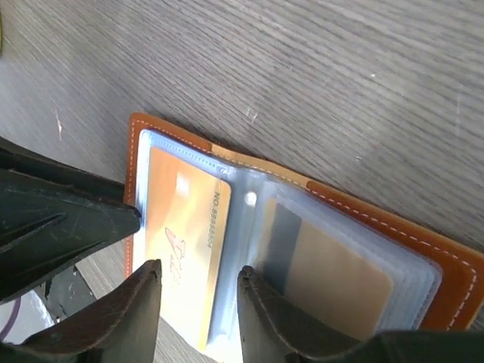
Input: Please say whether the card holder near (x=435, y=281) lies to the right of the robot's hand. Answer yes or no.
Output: Yes
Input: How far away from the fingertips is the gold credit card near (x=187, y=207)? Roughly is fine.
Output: 3 centimetres
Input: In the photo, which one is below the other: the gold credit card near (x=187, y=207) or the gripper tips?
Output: The gripper tips
